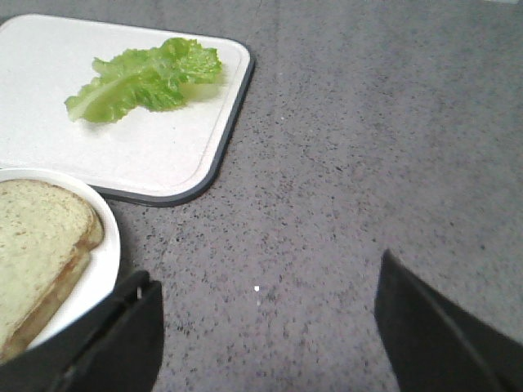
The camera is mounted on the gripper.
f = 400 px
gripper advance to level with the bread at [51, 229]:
0.150 metres
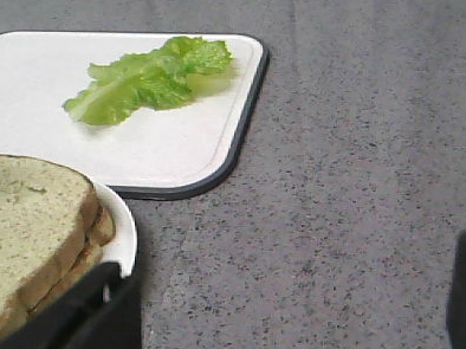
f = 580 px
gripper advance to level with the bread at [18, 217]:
0.217 metres
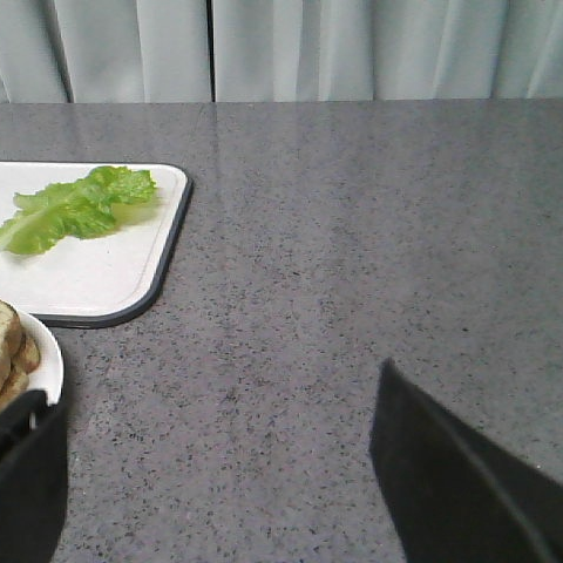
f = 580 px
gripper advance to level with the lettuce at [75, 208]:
0.402 metres
